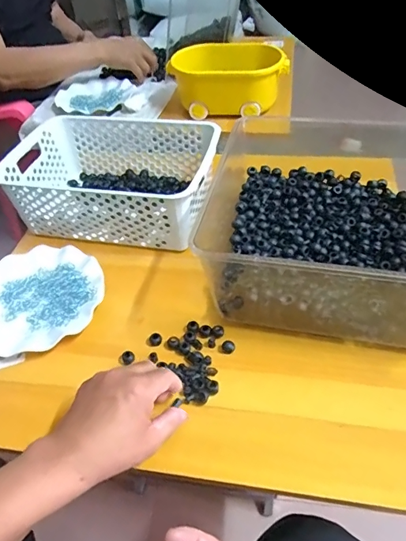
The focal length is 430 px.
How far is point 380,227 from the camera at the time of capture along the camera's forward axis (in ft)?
1.950

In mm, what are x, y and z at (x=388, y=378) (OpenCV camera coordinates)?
(207, 120, 476)

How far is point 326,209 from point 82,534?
29.07 inches

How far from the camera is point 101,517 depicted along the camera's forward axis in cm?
82.4

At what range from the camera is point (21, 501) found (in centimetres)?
33.1

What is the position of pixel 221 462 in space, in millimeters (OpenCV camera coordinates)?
(19, 193, 431)

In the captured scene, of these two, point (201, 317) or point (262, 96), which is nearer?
point (201, 317)

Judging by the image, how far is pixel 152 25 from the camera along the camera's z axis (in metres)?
2.506

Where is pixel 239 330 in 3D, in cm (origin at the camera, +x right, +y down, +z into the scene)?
(4.5, 7.4, 53.1)

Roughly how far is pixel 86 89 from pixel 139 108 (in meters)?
0.180

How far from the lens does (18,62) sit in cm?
102.2

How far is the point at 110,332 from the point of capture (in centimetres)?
54.7

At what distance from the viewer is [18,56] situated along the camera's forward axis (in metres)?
1.025

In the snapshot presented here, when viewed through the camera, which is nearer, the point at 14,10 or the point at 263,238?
the point at 263,238

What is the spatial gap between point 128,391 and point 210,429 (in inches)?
4.72

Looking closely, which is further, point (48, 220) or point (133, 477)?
point (133, 477)

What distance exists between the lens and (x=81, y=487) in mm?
350

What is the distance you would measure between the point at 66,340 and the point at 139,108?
63.9 centimetres

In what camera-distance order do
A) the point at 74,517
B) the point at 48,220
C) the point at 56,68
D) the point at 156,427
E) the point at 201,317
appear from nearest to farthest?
the point at 156,427
the point at 201,317
the point at 48,220
the point at 74,517
the point at 56,68

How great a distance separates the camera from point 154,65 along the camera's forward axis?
3.548 ft

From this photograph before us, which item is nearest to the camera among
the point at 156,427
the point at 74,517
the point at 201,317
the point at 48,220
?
the point at 156,427

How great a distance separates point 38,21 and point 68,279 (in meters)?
0.936

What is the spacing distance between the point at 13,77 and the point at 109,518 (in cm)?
97.0
